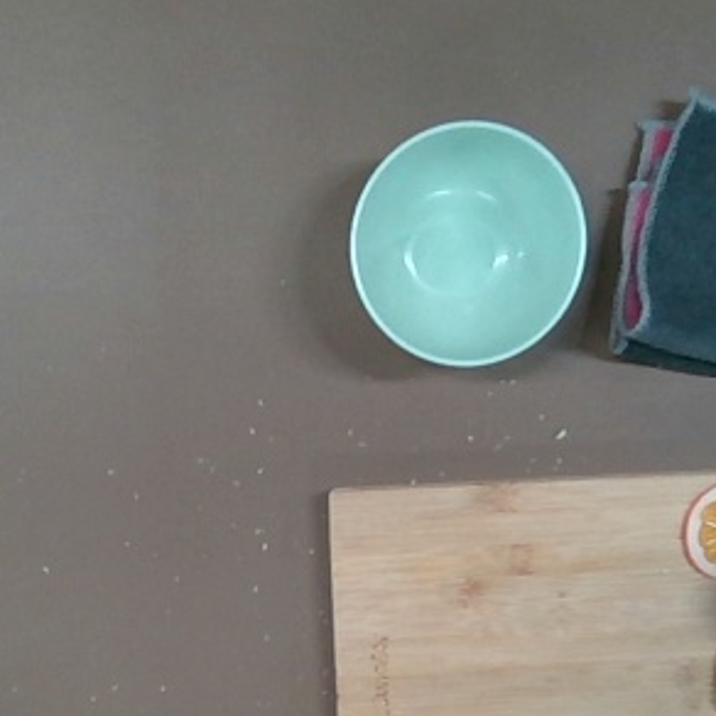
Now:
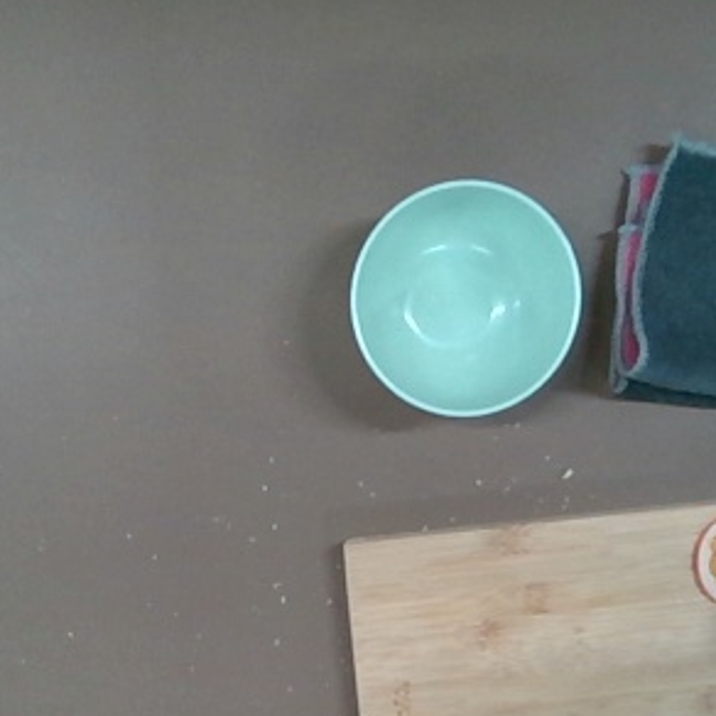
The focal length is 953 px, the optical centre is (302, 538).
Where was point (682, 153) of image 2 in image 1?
[699, 110]
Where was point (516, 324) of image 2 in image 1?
[518, 276]
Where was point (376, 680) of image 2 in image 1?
[354, 633]
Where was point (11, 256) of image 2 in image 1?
[4, 175]
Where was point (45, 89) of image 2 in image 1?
[48, 2]
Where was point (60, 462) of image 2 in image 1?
[44, 392]
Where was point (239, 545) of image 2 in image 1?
[222, 488]
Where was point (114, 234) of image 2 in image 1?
[111, 158]
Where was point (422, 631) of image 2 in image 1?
[404, 585]
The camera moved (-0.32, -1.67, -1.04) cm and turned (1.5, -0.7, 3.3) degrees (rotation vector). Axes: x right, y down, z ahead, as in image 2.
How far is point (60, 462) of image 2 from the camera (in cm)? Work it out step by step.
In image 1: (44, 392)
Lens distortion: small
With the camera's turn undone = (44, 392) rotated by (-1.5, 0.7, -3.3) degrees = (50, 432)
Shift in y = 432 - 462 = -30 px
Pixels from centre = 432 - 538 = -106 px
Depth = (focal length × move down - pixels from centre × move ahead) / shift = (953 × (-1.67) - (-106) × (-1.04)) / (-30) = (-1591.51 - 110.24) / (-30) = -1701.75 / (-30) = 56.7 cm
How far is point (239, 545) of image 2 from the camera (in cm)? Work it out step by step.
In image 1: (222, 488)
Lens distortion: small
With the camera's turn undone = (222, 488) rotated by (-1.5, 0.7, -3.3) degrees = (232, 517)
Shift in y = 517 - 545 = -28 px
Pixels from centre = 517 - 538 = -21 px
Depth = (focal length × move down - pixels from centre × move ahead) / shift = (953 × (-1.67) - (-21) × (-1.04)) / (-28) = (-1591.51 - 21.84) / (-28) = -1613.35 / (-28) = 57.6 cm
